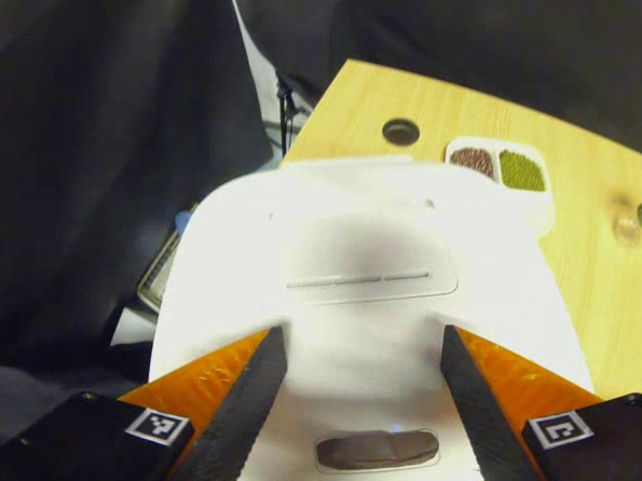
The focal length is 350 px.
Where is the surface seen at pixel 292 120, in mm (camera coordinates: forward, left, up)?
(1175, 111, 489)

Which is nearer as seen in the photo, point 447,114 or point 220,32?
point 447,114

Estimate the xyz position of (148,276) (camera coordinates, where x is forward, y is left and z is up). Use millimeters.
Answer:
(1065, 588, -153)

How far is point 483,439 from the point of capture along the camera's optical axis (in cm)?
8.4

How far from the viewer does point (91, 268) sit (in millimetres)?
644

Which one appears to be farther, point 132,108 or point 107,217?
point 107,217

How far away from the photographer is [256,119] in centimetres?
107.8

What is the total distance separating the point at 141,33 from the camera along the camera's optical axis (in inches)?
18.04

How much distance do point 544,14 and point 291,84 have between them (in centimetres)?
75.5

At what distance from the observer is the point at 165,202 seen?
855mm

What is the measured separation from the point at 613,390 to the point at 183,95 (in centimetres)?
102.4

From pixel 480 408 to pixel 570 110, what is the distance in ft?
2.237

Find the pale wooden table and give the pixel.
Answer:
(625, 304)

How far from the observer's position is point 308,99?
100.3 cm

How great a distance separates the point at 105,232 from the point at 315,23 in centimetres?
72.5

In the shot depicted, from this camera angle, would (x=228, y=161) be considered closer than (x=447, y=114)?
No

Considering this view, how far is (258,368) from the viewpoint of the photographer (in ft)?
0.438

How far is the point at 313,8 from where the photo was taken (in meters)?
0.613
